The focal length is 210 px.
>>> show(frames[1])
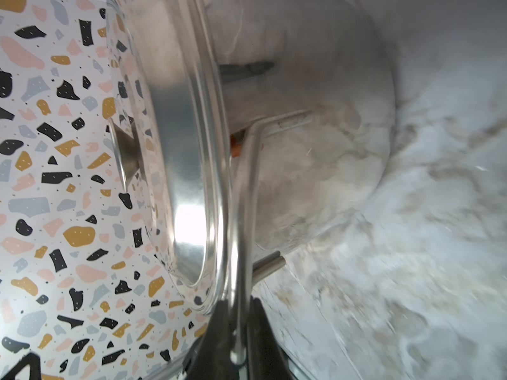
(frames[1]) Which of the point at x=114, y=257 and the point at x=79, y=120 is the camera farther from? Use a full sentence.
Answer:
Of the point at x=114, y=257 and the point at x=79, y=120, the more remote from the camera is the point at x=114, y=257.
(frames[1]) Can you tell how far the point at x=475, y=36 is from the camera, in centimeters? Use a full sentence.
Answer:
The estimated depth of the point at x=475, y=36 from the camera is 13.8 cm.
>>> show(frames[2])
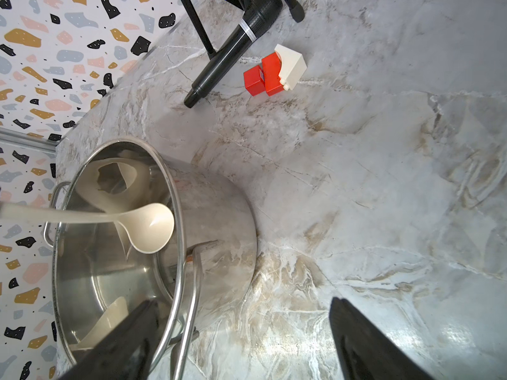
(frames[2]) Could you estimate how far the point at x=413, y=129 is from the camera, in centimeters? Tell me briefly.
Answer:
The scene depth at the point at x=413, y=129 is 26.0 cm.
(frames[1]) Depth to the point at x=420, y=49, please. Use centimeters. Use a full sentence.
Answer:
From the lens, the point at x=420, y=49 is about 15.9 cm away.
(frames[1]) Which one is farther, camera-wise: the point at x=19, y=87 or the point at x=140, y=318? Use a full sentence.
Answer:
Of the two, the point at x=19, y=87 and the point at x=140, y=318, the farther is the point at x=140, y=318.
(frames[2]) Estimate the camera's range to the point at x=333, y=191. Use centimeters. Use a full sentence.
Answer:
Measured from the camera, the point at x=333, y=191 is 29.4 cm away.
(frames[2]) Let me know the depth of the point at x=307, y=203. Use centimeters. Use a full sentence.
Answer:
The point at x=307, y=203 appears at a camera distance of 30.8 cm.
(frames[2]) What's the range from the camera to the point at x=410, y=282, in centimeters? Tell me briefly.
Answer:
The scene depth at the point at x=410, y=282 is 24.7 cm.
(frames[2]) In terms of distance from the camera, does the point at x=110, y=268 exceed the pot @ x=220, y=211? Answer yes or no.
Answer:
yes
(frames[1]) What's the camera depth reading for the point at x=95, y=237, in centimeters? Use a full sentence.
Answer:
In camera coordinates, the point at x=95, y=237 has a depth of 54.1 cm.
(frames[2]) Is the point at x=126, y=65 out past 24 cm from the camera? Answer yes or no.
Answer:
yes
